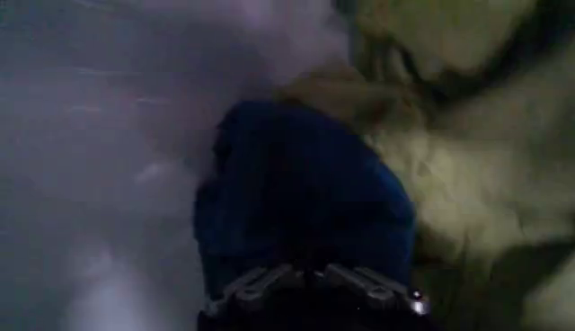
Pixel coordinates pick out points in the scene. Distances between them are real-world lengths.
Prompt: How long would a straight line from the spot at pixel (152, 15) to the spot at pixel (212, 154) be?
Response: Approx. 3.3 inches

Prompt: Compute the depth of the spot at pixel (152, 15) in camera coordinates.
Response: Approx. 6.5 inches

Prompt: Are the camera and the spot at pixel (212, 154) separated by more than 10 inches?
Response: No

